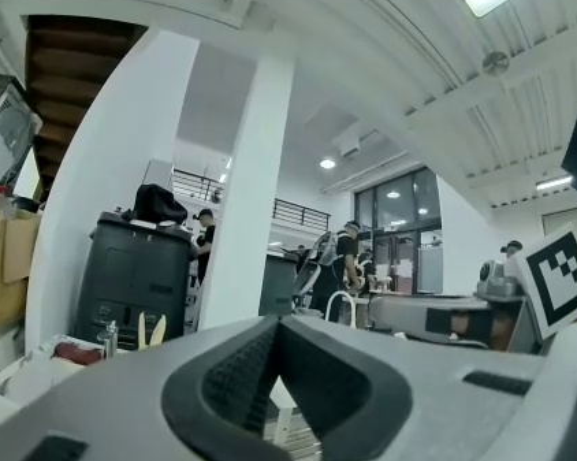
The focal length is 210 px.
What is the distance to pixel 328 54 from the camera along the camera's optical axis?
1.31 meters

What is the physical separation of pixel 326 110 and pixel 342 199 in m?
3.85

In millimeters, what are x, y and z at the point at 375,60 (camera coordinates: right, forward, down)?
(721, 1304, -1364)

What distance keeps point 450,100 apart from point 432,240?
4492 mm

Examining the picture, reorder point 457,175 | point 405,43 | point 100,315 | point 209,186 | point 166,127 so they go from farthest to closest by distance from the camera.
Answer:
1. point 209,186
2. point 457,175
3. point 166,127
4. point 405,43
5. point 100,315

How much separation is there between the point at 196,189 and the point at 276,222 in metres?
2.82

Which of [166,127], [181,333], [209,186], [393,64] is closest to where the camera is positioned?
[181,333]

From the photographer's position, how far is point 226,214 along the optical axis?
806mm

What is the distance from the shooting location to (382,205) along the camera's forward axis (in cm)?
652.7

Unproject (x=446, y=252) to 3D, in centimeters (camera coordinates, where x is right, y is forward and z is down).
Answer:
(386.3, 438.3, 57.3)

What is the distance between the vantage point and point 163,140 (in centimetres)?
224.4

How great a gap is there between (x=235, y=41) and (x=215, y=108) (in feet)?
14.52

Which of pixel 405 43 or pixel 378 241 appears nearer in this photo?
pixel 405 43

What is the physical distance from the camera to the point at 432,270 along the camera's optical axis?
478.6cm

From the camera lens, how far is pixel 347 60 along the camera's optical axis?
4.446 ft

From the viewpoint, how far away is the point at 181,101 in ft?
8.17

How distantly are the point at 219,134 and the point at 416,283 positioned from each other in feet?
23.55

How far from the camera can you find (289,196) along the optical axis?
23.251ft

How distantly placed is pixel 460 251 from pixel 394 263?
1985 millimetres

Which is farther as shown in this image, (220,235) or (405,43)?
(405,43)

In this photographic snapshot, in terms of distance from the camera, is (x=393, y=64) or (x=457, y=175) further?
(x=457, y=175)

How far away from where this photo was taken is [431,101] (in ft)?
5.16

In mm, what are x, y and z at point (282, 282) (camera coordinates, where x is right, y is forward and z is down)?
(-40, 1356, 348)
